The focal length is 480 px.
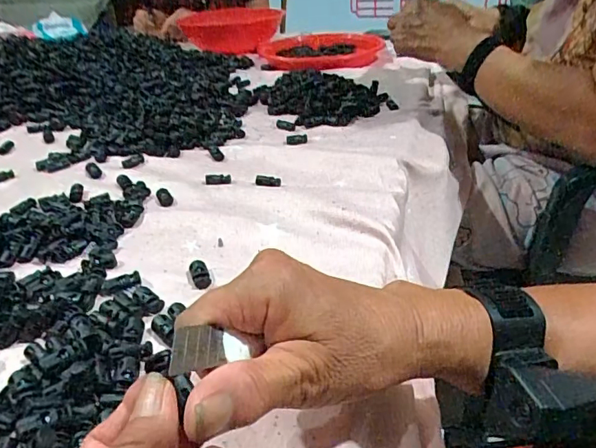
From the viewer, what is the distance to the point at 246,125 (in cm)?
65.6

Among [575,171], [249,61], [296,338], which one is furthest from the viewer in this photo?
[249,61]

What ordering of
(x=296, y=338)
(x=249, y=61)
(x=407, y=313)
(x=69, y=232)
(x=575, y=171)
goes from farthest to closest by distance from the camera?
(x=249, y=61) → (x=575, y=171) → (x=69, y=232) → (x=407, y=313) → (x=296, y=338)

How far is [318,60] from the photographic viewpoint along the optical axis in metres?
0.83

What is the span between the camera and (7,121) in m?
0.71

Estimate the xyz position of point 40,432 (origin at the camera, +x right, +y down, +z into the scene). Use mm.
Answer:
(-138, 112, 258)

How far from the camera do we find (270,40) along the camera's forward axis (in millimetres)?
1027

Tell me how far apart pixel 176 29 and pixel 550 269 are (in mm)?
896

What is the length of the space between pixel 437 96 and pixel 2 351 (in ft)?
2.23

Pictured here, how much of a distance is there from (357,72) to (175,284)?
0.58 metres

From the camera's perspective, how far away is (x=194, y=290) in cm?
37.7

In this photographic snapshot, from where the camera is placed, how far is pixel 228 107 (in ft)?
2.32

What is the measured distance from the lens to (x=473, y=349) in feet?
0.80

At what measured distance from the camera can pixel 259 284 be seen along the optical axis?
210mm

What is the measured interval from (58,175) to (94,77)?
0.33 meters

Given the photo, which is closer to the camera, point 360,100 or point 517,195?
point 517,195

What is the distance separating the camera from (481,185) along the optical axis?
0.62 metres

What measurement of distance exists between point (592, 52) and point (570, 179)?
0.14 metres

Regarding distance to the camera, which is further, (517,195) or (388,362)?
(517,195)

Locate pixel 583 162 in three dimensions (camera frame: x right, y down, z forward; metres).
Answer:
(0.313, -0.067, 0.527)

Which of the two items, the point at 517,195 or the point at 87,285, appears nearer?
the point at 87,285

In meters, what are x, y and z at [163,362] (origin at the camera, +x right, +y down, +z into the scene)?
(-0.052, 0.053, 0.184)

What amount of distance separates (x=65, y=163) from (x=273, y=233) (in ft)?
1.03
